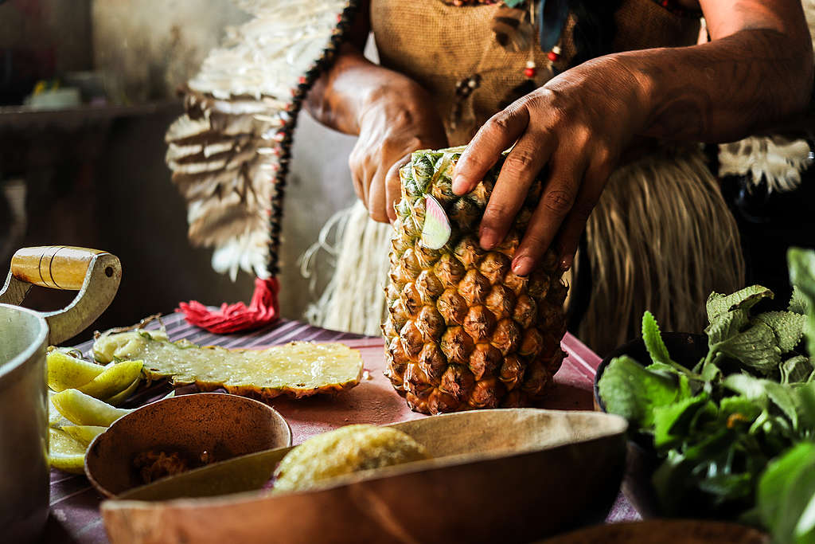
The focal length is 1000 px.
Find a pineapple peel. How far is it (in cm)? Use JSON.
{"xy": [240, 365], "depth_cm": 75.6}
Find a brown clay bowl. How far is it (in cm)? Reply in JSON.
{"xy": [182, 436], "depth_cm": 60.2}
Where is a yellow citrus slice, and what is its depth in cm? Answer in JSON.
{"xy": [86, 408], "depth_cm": 63.6}
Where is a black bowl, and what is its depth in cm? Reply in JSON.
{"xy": [638, 445], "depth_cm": 50.1}
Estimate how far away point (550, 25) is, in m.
0.929
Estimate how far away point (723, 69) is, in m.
0.810
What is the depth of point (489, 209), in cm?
65.1
